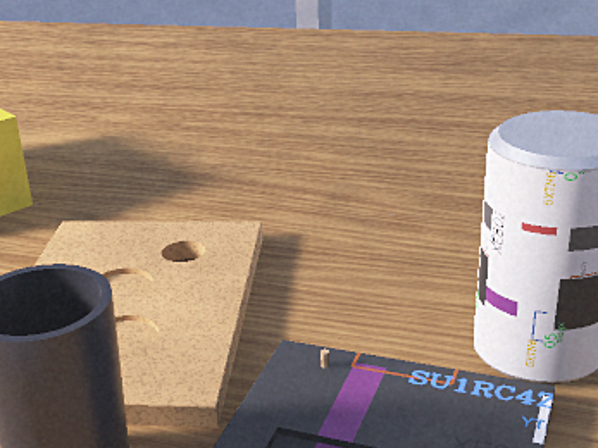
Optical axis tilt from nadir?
63°
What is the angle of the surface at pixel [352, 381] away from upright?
90°
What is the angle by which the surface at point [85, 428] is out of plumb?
2°
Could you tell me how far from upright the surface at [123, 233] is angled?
90°
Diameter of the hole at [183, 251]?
3 centimeters
